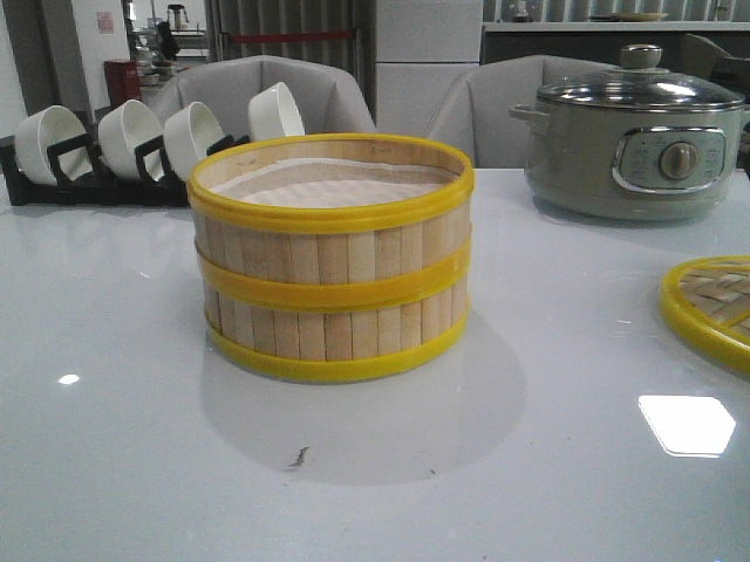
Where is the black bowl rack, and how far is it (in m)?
(165, 192), 0.767 m
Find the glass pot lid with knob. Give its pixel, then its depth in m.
(640, 80), 0.701 m
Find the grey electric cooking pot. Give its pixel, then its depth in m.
(633, 141), 0.633 m
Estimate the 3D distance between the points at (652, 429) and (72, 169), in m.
0.833
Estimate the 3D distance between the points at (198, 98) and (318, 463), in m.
0.918
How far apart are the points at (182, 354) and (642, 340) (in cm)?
36.0
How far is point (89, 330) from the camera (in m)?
0.476
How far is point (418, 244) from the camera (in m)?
0.378
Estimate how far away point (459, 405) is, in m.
0.385
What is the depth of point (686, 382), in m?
0.402
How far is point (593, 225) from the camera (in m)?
0.706
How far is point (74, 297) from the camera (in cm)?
53.2
